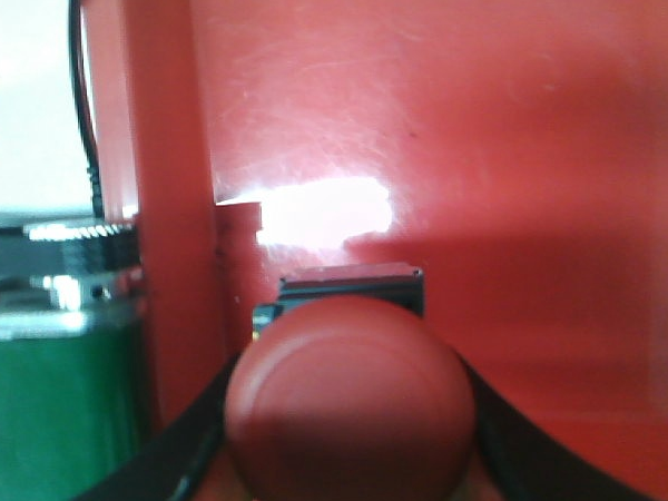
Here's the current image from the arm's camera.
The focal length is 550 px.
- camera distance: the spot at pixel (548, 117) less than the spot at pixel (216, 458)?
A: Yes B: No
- B: No
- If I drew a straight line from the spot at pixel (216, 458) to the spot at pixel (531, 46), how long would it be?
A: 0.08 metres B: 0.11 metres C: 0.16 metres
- C: 0.16 metres
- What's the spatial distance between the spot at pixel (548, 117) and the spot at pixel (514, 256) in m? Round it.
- 0.05 metres.
